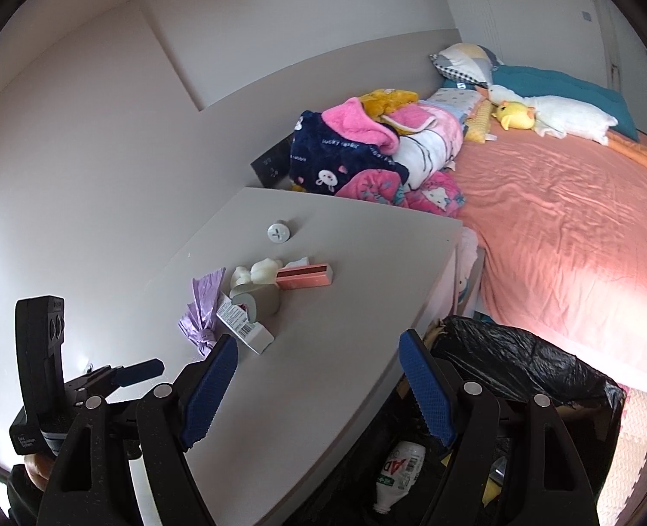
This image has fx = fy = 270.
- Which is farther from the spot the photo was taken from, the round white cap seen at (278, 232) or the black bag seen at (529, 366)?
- That would be the round white cap.
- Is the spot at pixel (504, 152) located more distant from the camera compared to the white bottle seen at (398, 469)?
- Yes.
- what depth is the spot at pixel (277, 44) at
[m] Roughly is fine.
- The spot at pixel (277, 44) sits about 0.52 meters away.
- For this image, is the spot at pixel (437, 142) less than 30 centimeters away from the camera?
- No.
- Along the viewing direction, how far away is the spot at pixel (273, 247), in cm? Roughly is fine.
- The spot at pixel (273, 247) sits about 39 centimeters away.
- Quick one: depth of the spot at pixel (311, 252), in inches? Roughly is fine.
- The depth is 14 inches.
